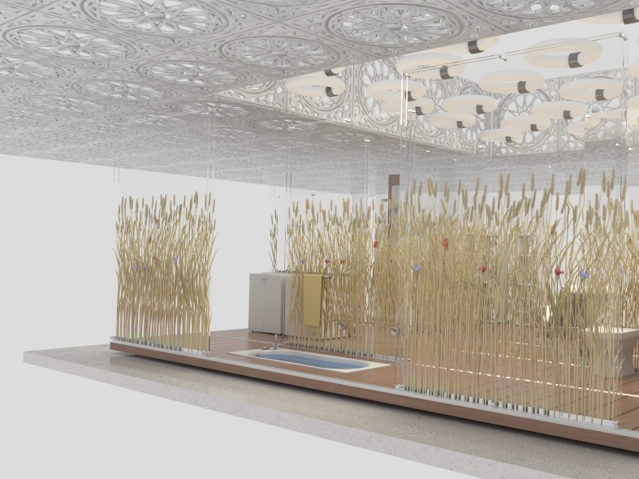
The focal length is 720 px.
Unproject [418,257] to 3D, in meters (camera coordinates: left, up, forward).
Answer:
(-0.79, -0.15, 5.72)

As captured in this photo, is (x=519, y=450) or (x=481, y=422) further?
(x=481, y=422)

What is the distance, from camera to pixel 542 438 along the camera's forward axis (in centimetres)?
501

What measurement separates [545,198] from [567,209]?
0.18m

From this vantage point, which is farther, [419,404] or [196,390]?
[196,390]

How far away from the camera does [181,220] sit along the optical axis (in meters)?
7.86

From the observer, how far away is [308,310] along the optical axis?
815 cm

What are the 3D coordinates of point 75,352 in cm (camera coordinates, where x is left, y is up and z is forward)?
(294, -137, 878)

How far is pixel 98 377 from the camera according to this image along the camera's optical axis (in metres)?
7.65

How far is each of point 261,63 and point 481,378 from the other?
11.0 feet

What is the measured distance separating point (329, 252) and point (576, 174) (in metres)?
3.66

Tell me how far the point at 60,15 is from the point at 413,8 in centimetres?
256

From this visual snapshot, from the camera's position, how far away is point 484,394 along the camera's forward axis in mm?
5283

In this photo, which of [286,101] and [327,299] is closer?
[327,299]

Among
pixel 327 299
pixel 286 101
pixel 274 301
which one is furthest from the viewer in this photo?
pixel 274 301

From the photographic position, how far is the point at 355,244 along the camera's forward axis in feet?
25.6

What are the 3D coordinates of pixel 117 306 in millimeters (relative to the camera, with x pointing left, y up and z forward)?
(2412, -801, 8683)

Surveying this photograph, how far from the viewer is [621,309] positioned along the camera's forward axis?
15.4 ft

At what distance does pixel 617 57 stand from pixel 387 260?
339 centimetres

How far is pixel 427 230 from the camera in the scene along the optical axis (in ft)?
18.6

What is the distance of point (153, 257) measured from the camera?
8.21 metres

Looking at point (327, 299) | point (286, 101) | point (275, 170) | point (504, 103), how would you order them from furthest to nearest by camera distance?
point (275, 170)
point (286, 101)
point (327, 299)
point (504, 103)

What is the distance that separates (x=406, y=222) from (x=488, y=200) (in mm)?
763
